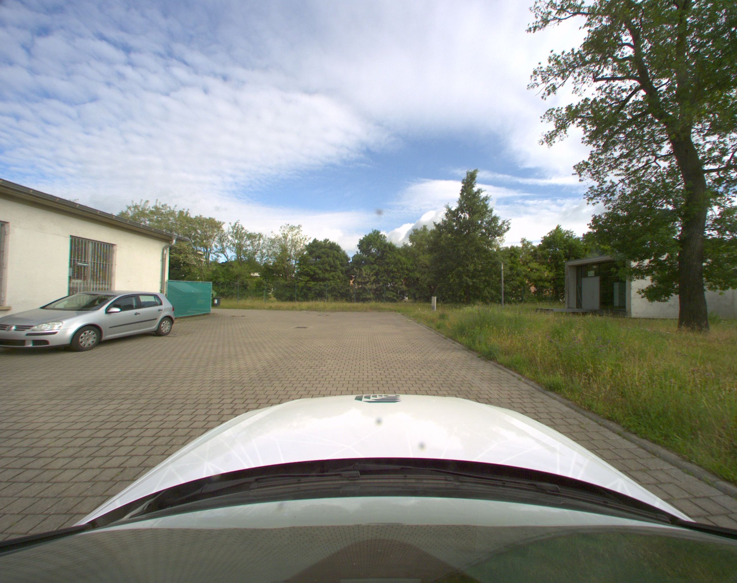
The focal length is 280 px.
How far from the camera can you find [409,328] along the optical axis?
1197 cm

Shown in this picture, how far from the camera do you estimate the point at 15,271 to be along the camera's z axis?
7.60m

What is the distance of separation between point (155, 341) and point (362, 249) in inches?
1337

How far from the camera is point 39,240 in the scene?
8166 mm

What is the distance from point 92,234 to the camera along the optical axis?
9689mm

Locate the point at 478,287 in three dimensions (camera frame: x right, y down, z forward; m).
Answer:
(9.67, -0.21, 25.38)

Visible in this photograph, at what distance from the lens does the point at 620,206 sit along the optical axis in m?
11.1

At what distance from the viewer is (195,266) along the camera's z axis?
39.2m

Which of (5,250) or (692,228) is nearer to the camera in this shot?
(5,250)

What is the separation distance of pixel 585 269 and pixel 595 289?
8.69 feet

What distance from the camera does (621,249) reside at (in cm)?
1128

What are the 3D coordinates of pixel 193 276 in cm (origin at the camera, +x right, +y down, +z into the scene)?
(-2524, -179, 3861)

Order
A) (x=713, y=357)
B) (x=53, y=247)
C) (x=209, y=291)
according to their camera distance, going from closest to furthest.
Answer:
(x=713, y=357)
(x=53, y=247)
(x=209, y=291)

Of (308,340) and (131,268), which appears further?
(131,268)

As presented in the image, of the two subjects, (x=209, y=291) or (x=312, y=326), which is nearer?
(x=312, y=326)

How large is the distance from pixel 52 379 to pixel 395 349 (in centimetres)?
666

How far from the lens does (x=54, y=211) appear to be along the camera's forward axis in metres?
8.53

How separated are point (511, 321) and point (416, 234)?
36460mm

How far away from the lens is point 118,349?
7.01 m

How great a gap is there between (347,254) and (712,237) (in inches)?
1567

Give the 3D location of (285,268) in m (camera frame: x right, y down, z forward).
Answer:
(-13.13, -3.14, 41.14)

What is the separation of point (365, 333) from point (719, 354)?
906 centimetres

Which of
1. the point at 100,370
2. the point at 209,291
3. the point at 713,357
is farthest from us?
the point at 209,291
